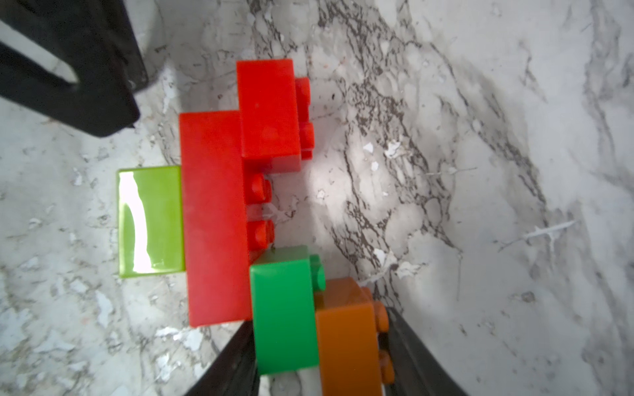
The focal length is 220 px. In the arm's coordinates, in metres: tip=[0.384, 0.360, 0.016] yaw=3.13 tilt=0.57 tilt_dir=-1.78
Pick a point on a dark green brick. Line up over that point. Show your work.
Dark green brick: pixel (285, 315)
Spot straight below the gripper: (319, 323)
Error right in the picture ≈ -0.015 m
Error up in the picture ≈ 0.014 m
Picture right, in the arm's axes = (cos(yaw), sin(yaw)) = (cos(3.13), sin(3.13)) = (-1.000, 0.012)
Picture up, in the arm's axes = (-sin(yaw), cos(yaw)) = (-0.012, -1.000)
Move = error right * picture right + error up * picture up = -0.015 * (-1.000, 0.012) + 0.014 * (-0.012, -1.000) = (0.015, -0.014) m
Goal = tip + move = (0.384, 0.360) + (0.015, -0.014) = (0.399, 0.346) m
Distance to move = sqrt(0.015^2 + (-0.014)^2) = 0.021 m
Lined up to begin with (within 0.02 m)? 0.021 >= 0.02, so no
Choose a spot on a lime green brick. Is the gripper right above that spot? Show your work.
Lime green brick: pixel (151, 219)
Spot straight below the gripper: (319, 323)
Error right in the picture ≈ -0.059 m
Error up in the picture ≈ 0.041 m
Picture right, in the arm's axes = (cos(yaw), sin(yaw)) = (cos(3.13), sin(3.13)) = (-1.000, 0.012)
Picture up, in the arm's axes = (-sin(yaw), cos(yaw)) = (-0.012, -1.000)
Move = error right * picture right + error up * picture up = -0.059 * (-1.000, 0.012) + 0.041 * (-0.012, -1.000) = (0.059, -0.042) m
Goal = tip + move = (0.384, 0.360) + (0.059, -0.042) = (0.443, 0.318) m
Distance to move = sqrt(0.059^2 + (-0.042)^2) = 0.072 m
Lined up (within 0.02 m)? 0.072 >= 0.02, so no
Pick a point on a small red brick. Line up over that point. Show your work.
Small red brick: pixel (267, 109)
Spot straight below the gripper: (319, 323)
Error right in the picture ≈ -0.022 m
Error up in the picture ≈ 0.077 m
Picture right, in the arm's axes = (cos(yaw), sin(yaw)) = (cos(3.13), sin(3.13)) = (-1.000, 0.012)
Picture up, in the arm's axes = (-sin(yaw), cos(yaw)) = (-0.012, -1.000)
Move = error right * picture right + error up * picture up = -0.022 * (-1.000, 0.012) + 0.077 * (-0.012, -1.000) = (0.021, -0.077) m
Goal = tip + move = (0.384, 0.360) + (0.021, -0.077) = (0.405, 0.283) m
Distance to move = sqrt(0.021^2 + (-0.077)^2) = 0.080 m
Lined up to begin with (within 0.02 m)? 0.080 >= 0.02, so no
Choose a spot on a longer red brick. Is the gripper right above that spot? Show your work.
Longer red brick: pixel (214, 219)
Spot straight below the gripper: (319, 323)
Error right in the picture ≈ -0.038 m
Error up in the picture ≈ 0.042 m
Picture right, in the arm's axes = (cos(yaw), sin(yaw)) = (cos(3.13), sin(3.13)) = (-1.000, 0.012)
Picture up, in the arm's axes = (-sin(yaw), cos(yaw)) = (-0.012, -1.000)
Move = error right * picture right + error up * picture up = -0.038 * (-1.000, 0.012) + 0.042 * (-0.012, -1.000) = (0.037, -0.042) m
Goal = tip + move = (0.384, 0.360) + (0.037, -0.042) = (0.421, 0.318) m
Distance to move = sqrt(0.037^2 + (-0.042)^2) = 0.056 m
Lined up (within 0.02 m)? 0.056 >= 0.02, so no
